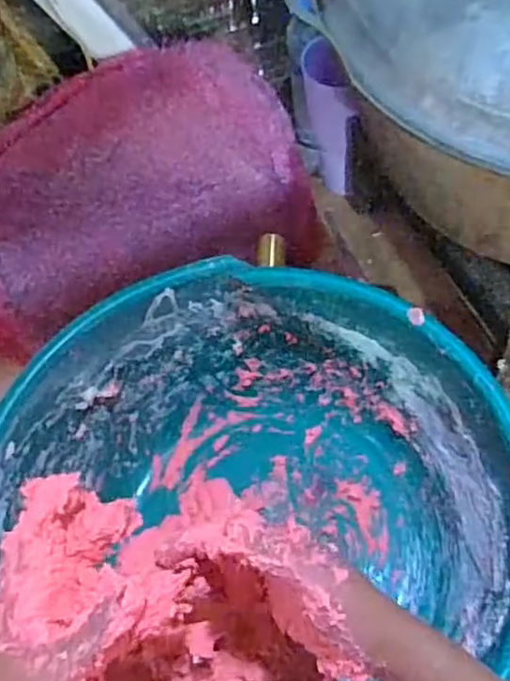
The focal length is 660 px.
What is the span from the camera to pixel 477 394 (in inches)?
20.88

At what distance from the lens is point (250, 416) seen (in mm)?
723

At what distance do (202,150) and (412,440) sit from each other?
1.488ft

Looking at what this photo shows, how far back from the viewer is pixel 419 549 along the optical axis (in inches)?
24.74

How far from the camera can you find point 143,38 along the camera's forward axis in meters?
0.89

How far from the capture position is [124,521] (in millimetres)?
384

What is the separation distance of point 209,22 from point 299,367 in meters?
0.50

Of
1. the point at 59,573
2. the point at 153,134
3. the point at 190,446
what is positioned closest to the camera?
the point at 59,573

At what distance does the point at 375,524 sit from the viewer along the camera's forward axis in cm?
64.7

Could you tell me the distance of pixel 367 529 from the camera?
2.109 ft

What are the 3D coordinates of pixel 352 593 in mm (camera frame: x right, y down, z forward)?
(57, 145, 367)

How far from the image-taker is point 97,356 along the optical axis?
618 millimetres

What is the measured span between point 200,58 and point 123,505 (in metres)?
0.61

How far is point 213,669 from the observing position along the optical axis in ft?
1.69

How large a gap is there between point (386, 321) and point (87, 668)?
36.8 cm

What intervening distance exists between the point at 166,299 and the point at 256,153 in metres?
0.33

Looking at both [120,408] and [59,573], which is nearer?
[59,573]

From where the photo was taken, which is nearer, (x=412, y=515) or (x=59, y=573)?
(x=59, y=573)

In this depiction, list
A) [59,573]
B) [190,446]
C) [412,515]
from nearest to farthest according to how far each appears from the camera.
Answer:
[59,573]
[412,515]
[190,446]

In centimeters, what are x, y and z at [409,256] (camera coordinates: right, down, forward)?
(19.0, -9.8, 79.2)

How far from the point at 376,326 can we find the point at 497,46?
250 mm

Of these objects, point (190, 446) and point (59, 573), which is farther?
point (190, 446)

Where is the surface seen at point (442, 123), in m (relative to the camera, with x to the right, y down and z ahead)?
(0.136, -0.153, 0.472)
